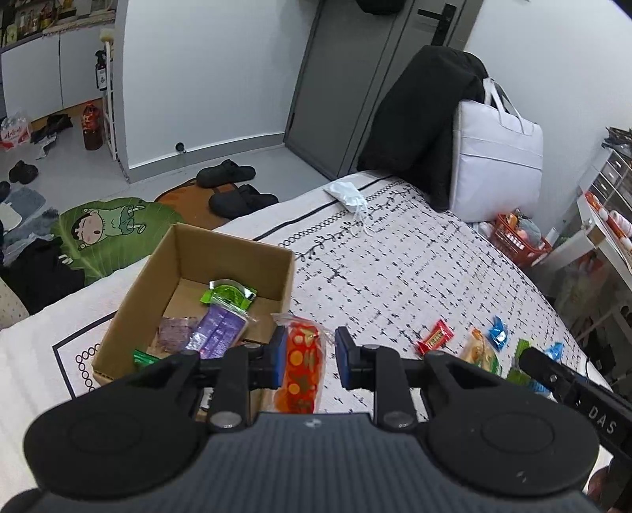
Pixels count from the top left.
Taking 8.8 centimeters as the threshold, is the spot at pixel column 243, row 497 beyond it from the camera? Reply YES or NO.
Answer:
NO
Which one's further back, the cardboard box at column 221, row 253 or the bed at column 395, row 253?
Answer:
the bed
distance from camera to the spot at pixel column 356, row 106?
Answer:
123.3 centimeters
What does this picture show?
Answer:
A black two-jawed gripper is held over a bed with an open cardboard box and wrapped snacks on it, in a room with a grey door, bags and slippers.
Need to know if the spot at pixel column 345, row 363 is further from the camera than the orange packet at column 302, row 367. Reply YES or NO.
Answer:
NO
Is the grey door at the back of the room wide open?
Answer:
No, the grey door is shut.
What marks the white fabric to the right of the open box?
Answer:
Small black printed marks
